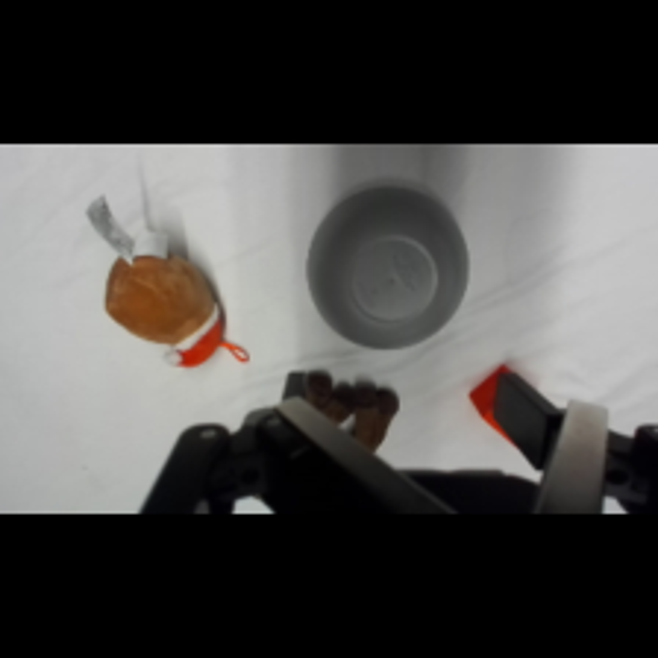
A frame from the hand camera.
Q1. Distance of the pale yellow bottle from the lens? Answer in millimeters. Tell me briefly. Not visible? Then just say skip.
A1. skip

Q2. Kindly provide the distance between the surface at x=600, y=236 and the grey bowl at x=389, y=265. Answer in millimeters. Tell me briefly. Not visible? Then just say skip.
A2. Straight line: 236 mm.

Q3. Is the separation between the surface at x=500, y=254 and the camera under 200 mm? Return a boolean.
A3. false

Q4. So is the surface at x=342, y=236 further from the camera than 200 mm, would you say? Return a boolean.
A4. true

